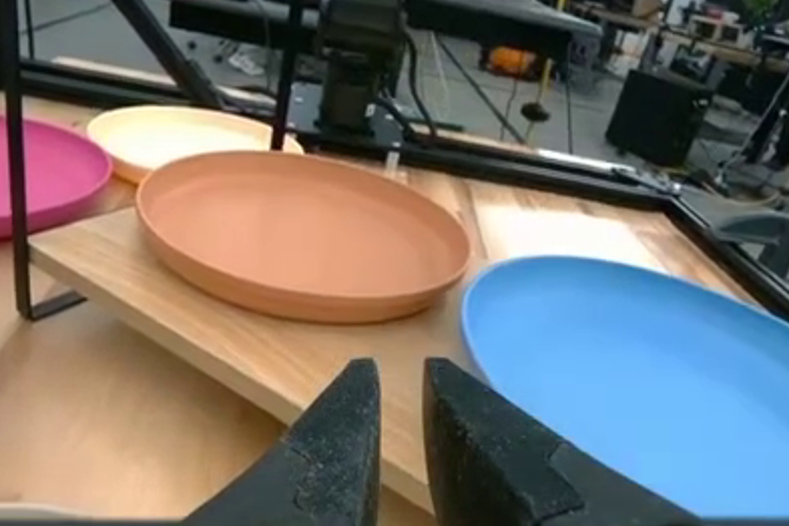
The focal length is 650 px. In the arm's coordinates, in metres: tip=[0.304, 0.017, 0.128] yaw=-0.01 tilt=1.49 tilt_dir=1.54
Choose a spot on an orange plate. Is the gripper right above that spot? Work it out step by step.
Orange plate: pixel (294, 233)
Going straight down, the gripper lands: below the image
Error right in the image ≈ -0.023 m
Error up in the image ≈ 0.270 m
Image right, in the arm's axes = (cos(yaw), sin(yaw)) = (cos(-0.01), sin(-0.01)) = (1.000, -0.010)
Image up, in the arm's axes = (-sin(yaw), cos(yaw)) = (0.010, 1.000)
Move = error right · image right + error up · image up = -0.023 · (1.000, -0.010) + 0.270 · (0.010, 1.000) = (-0.020, 0.270) m
New position = tip + move = (0.304, 0.017) + (-0.020, 0.270) = (0.284, 0.287) m
Distance to move = √((-0.020)² + 0.270²) = 0.271 m
Lined up (within 0.02 m)? 0.271 ≥ 0.02, so no
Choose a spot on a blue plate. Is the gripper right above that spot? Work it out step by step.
Blue plate: pixel (717, 406)
Going straight down, the gripper lands: below the image
Error right in the image ≈ 0.197 m
Error up in the image ≈ 0.168 m
Image right, in the arm's axes = (cos(yaw), sin(yaw)) = (cos(-0.01), sin(-0.01)) = (1.000, -0.010)
Image up, in the arm's axes = (-sin(yaw), cos(yaw)) = (0.010, 1.000)
Move = error right · image right + error up · image up = 0.197 · (1.000, -0.010) + 0.168 · (0.010, 1.000) = (0.199, 0.166) m
New position = tip + move = (0.304, 0.017) + (0.199, 0.166) = (0.503, 0.183) m
Distance to move = √(0.199² + 0.166²) = 0.259 m
Lined up (within 0.02 m)? 0.259 ≥ 0.02, so no
